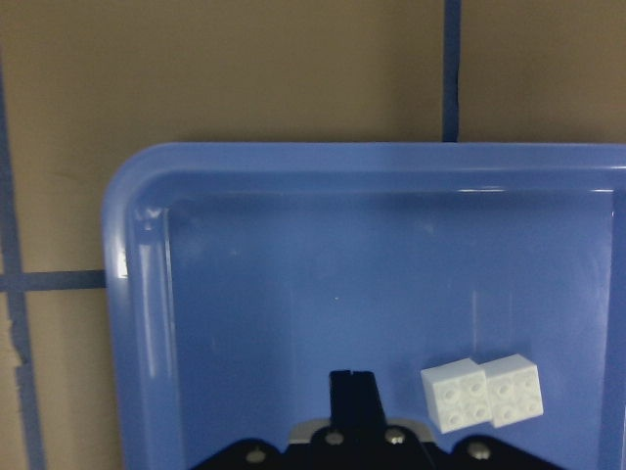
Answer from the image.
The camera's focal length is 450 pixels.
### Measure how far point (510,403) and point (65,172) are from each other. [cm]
It comes to 27.7 centimeters.

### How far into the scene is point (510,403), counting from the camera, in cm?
Depth: 26.2 centimeters.

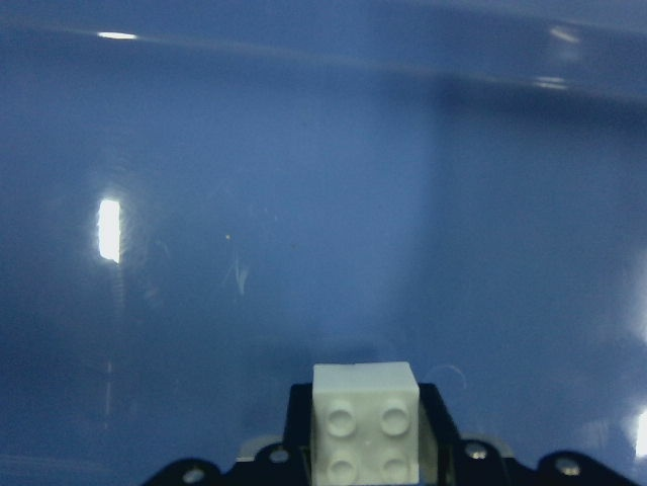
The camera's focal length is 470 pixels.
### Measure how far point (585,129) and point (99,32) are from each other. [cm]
It comes to 16.4 centimeters.

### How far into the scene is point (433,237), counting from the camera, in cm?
Depth: 16.4 centimeters.

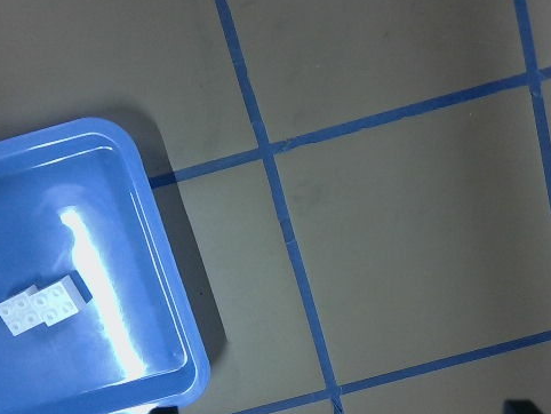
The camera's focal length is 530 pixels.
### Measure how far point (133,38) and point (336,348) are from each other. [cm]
It comes to 32.8 centimeters.

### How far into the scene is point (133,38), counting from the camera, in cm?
Depth: 44.9 centimeters.

